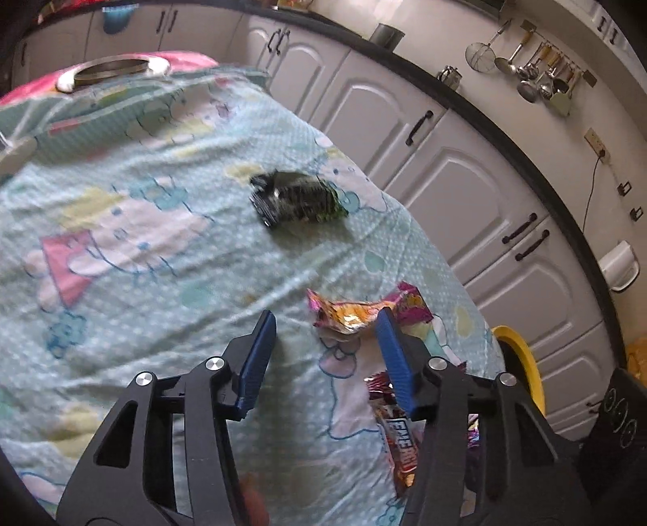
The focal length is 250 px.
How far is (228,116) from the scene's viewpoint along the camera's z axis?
22.4 cm

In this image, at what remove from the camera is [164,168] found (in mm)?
147

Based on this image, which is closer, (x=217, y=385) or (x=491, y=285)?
(x=217, y=385)

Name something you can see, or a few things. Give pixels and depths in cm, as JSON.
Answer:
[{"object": "pink-and-orange wrapper", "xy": [356, 311], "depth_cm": 14.4}]

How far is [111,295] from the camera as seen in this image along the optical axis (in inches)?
3.47

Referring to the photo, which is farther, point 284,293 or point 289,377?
point 284,293

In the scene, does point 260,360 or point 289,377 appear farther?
point 289,377

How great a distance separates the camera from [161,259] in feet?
0.373

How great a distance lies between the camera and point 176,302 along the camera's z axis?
106 mm

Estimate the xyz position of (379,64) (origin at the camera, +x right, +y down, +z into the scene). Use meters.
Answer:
(0.175, -0.594, 0.583)

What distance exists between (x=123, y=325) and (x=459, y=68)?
138.8 cm

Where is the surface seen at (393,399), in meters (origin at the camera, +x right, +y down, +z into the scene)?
(0.039, 0.079, 0.119)

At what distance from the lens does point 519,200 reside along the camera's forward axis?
483 mm

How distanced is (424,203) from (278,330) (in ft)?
2.206

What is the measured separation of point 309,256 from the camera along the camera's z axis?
166 mm

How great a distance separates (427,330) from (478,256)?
57.3cm

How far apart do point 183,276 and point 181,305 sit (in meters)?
0.016

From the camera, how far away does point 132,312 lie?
0.091 m
